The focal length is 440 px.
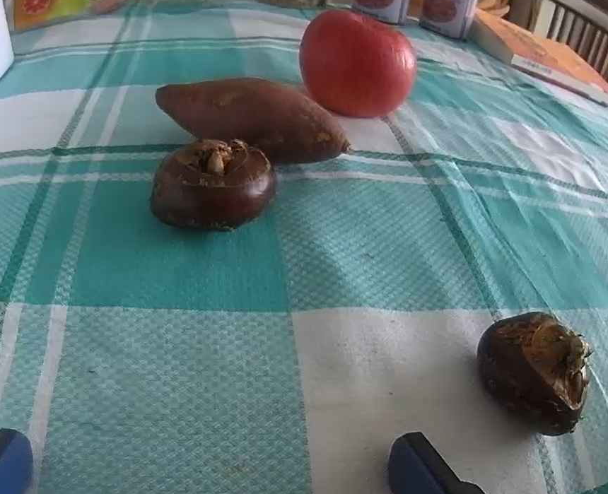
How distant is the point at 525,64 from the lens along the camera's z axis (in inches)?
16.65

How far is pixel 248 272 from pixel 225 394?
46 mm

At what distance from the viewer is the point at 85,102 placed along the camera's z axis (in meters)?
0.227

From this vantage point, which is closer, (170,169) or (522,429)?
(522,429)

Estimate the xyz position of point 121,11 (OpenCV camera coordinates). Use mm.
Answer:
(-168, -249, 373)

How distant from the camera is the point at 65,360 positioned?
0.113m

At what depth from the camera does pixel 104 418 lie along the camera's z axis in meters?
0.103

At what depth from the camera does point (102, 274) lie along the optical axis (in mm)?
137

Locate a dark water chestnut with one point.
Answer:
(214, 185)

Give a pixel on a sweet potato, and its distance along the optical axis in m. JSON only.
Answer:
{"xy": [248, 116], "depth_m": 0.175}

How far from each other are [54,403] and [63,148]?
0.137 meters

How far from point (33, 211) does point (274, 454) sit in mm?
135

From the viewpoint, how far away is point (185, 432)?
10.6cm

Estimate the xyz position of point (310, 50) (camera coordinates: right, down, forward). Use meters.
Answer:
(0.008, -0.110, 0.228)

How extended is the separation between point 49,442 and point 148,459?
0.029 m

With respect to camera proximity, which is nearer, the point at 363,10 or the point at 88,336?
the point at 88,336

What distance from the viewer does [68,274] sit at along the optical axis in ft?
0.442

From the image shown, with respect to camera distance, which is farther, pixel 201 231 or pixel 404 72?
pixel 404 72

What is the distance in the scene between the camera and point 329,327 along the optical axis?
138 millimetres

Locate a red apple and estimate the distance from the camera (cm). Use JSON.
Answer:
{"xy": [358, 61], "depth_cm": 21.7}
